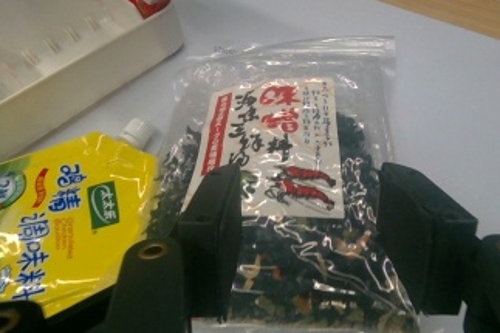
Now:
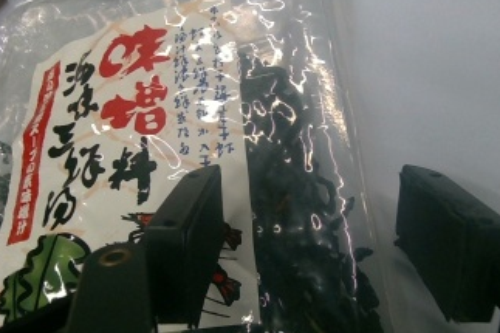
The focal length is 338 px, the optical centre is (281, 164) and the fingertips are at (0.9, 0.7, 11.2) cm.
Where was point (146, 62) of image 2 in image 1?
[287, 101]
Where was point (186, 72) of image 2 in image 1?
[309, 109]
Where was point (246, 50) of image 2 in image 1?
[340, 104]
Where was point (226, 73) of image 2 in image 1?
[329, 112]
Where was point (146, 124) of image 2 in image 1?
[287, 128]
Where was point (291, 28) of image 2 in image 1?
[362, 98]
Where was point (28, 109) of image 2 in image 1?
[208, 114]
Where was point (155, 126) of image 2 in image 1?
[292, 129]
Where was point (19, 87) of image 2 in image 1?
[200, 102]
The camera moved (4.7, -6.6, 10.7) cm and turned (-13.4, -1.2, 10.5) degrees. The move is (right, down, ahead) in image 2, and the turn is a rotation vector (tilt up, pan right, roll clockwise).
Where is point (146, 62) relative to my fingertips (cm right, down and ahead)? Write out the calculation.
Match in image 1: (287, 101)
Lens distortion: small
Corrected for the turn = (287, 101) rotated by (13.4, 1.2, -10.5) degrees = (275, 14)
Shift in x = 275 − 146 = 129 px
Pixels from centre = 275 − 281 = -6 px
Depth = (focal length × move right − pixels from centre × move ahead) ÷ shift = (338 × 4.7 − (-6) × 10.7) ÷ 129 = (1588.6 − (-64.2)) ÷ 129 = 1652.8 ÷ 129 = 12.8 cm
Right of the camera = (x − centre x) × depth ÷ focal length = (146 − 281) × 12.8 ÷ 338 = -5.1 cm
Down from the camera = (y − centre y) × depth ÷ focal length = (62 − 164) × 12.8 ÷ 338 = -3.9 cm
From the fingertips = (right, down, depth) − fingertips = (-5.1, -3.9, 12.8) − (0.9, 0.7, 11.2) = (-6.0, -4.6, 1.6) cm
If I closed now, would that point be between the fingertips? no
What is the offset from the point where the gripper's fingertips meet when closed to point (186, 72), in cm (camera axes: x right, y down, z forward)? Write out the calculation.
Match in image 1: (309, 109)
Lens distortion: small
Corrected for the turn = (309, 109) rotated by (13.4, 1.2, -10.5) degrees = (300, 18)
Shift in x = 300 − 186 = 114 px
Pixels from centre = 300 − 281 = 19 px
Depth = (focal length × move right − pixels from centre × move ahead) ÷ shift = (338 × 4.7 − 19 × 10.7) ÷ 114 = (1588.6 − 203.3) ÷ 114 = 1385.3 ÷ 114 = 12.2 cm
Right of the camera = (x − centre x) × depth ÷ focal length = (186 − 281) × 12.2 ÷ 338 = -3.4 cm
Down from the camera = (y − centre y) × depth ÷ focal length = (72 − 164) × 12.2 ÷ 338 = -3.3 cm
From the fingertips = (right, down, depth) − fingertips = (-3.4, -3.3, 12.2) − (0.9, 0.7, 11.2) = (-4.3, -4.0, 1.0) cm
If I closed now, would that point be between the fingertips? no
